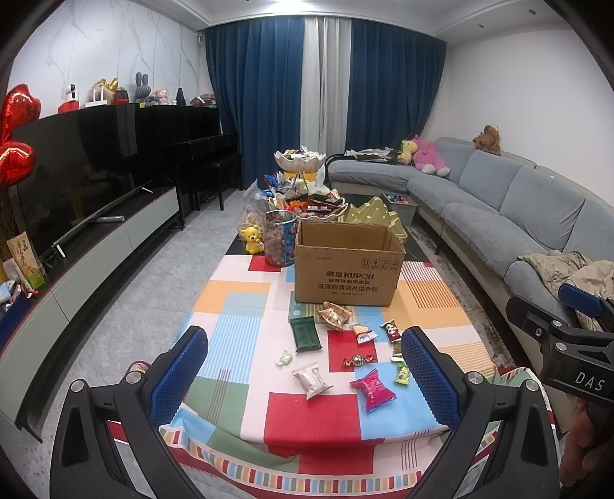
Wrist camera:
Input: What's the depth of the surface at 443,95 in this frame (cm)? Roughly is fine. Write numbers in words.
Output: Two hundred thirteen centimetres.
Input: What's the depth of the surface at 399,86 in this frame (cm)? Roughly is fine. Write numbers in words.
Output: Two hundred fourteen centimetres.
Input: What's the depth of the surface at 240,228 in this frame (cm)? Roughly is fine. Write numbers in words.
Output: Seventy-six centimetres.
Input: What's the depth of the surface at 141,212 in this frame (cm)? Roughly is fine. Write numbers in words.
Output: One hundred twenty-three centimetres.
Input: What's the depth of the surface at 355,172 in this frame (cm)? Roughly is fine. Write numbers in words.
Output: Two hundred two centimetres.
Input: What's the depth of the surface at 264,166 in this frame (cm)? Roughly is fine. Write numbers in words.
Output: Two hundred sixty-six centimetres.
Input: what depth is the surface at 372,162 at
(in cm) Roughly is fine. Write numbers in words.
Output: Two hundred sixteen centimetres.
